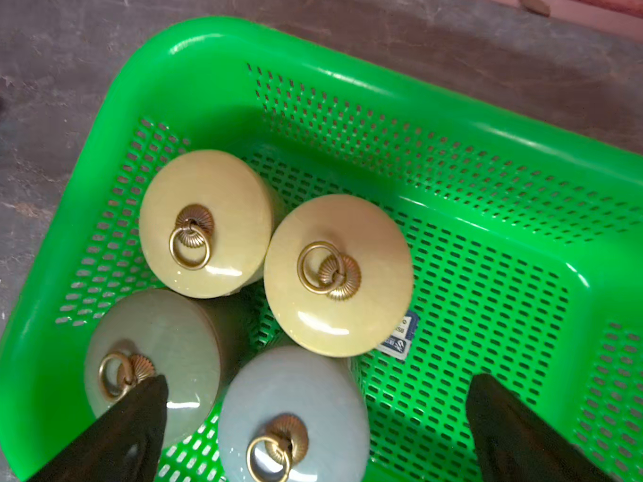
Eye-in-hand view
Check the distance from my fingertips to the basket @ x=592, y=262. Reply in plain English.
=> roughly 23.2 cm
Find the gripper displacement, left-right and up-down in the camera view, that aligns it with the tea canister @ x=211, y=211. Reply in plain English.
=> Correction is 5.7 cm to the left and 1.1 cm up.
how far left or right do the fingers have to go to be in line with the sticker @ x=397, y=347
Reply in plain English.
=> It's 6.5 cm to the right.
how far till the fingertips are even with the tea canister @ x=211, y=211
Reply in plain English.
=> 9.7 cm ahead.
